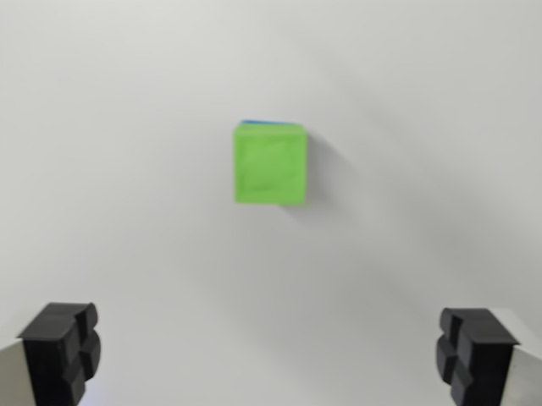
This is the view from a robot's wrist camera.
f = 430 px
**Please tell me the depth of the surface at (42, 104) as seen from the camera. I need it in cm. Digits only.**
39.7

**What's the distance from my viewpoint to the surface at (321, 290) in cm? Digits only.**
44.7

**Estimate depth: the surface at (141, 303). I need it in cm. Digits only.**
45.1

